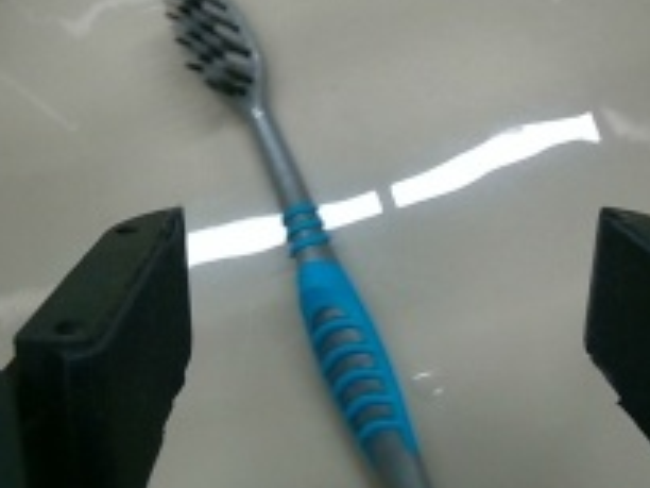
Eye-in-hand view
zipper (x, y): zipper not found
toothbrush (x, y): 336,317
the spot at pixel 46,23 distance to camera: 163 mm
